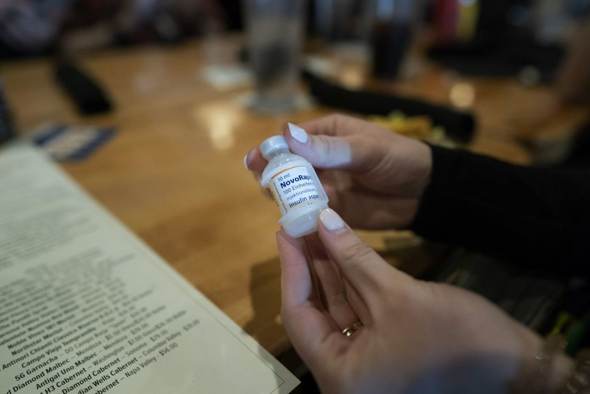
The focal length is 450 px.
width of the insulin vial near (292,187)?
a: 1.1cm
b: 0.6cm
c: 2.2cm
c
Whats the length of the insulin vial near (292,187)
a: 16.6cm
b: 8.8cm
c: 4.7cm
c
